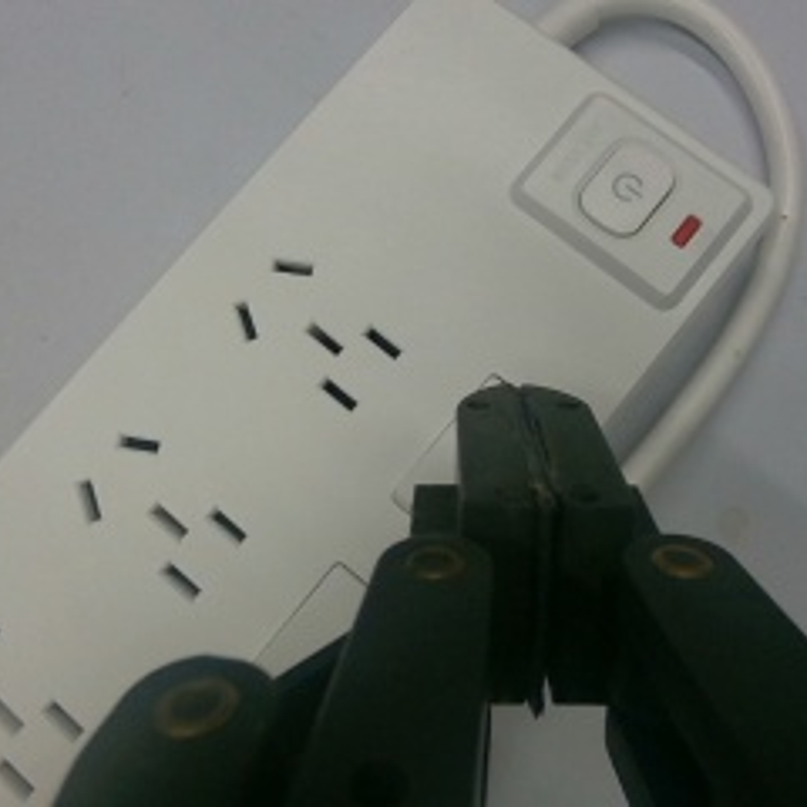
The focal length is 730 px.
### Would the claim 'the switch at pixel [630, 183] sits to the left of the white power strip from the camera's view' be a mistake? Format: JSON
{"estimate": "yes"}

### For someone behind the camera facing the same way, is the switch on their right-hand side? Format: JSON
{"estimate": "yes"}

